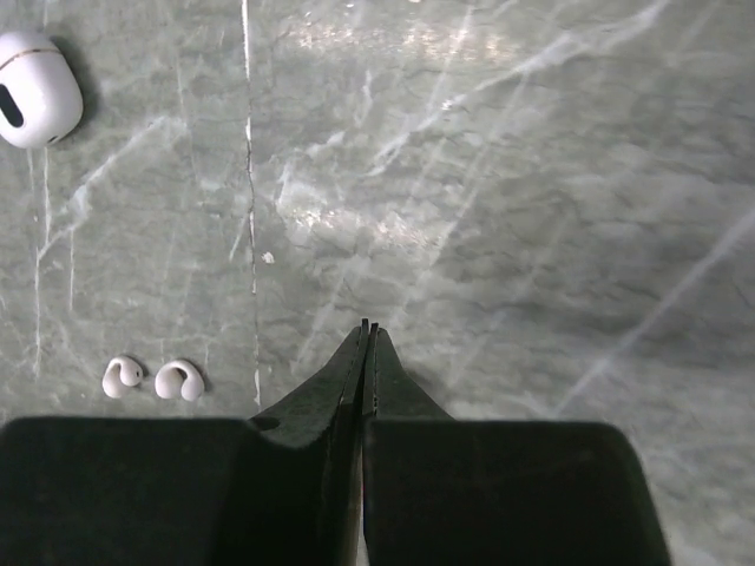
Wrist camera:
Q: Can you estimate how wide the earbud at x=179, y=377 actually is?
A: Roughly 26 mm
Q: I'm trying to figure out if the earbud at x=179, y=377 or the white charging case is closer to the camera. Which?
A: The white charging case
